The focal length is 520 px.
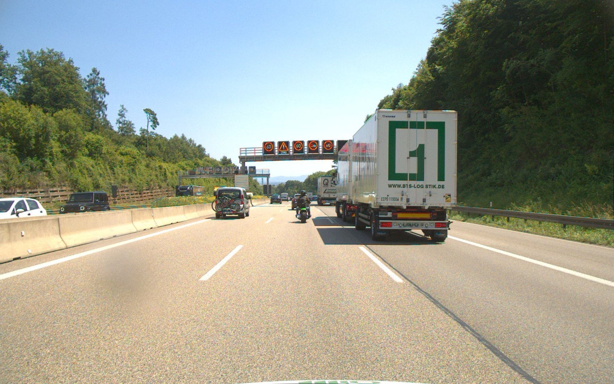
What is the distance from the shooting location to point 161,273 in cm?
959

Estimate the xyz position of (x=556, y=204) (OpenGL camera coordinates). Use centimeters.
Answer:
(1211, -74, -2561)

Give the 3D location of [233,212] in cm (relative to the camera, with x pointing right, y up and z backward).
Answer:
(-442, -124, -2900)

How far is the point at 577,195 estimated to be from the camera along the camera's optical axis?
971 inches

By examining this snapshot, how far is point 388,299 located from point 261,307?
1.82m

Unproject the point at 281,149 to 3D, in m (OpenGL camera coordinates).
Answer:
(-3.97, 4.83, -66.53)

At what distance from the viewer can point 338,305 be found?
6943 mm

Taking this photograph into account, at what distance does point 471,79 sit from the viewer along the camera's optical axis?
56.7 metres

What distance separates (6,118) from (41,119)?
4.38m

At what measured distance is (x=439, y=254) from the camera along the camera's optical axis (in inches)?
504

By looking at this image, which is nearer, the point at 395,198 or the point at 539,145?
the point at 395,198

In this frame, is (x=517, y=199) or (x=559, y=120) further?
(x=559, y=120)

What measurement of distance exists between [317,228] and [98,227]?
30.0 feet

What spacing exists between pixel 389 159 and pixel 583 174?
1587cm

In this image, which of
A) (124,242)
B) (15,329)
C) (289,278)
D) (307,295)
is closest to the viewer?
(15,329)

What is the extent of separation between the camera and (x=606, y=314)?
6576 mm

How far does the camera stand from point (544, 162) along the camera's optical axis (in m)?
35.7

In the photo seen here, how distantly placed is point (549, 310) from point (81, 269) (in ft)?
27.6

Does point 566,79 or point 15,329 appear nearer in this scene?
point 15,329

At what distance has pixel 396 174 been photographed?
15.6 m

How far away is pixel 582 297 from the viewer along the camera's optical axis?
762cm

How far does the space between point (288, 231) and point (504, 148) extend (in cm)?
3332

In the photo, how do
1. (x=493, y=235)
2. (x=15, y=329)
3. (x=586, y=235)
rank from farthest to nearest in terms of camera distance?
(x=493, y=235) → (x=586, y=235) → (x=15, y=329)
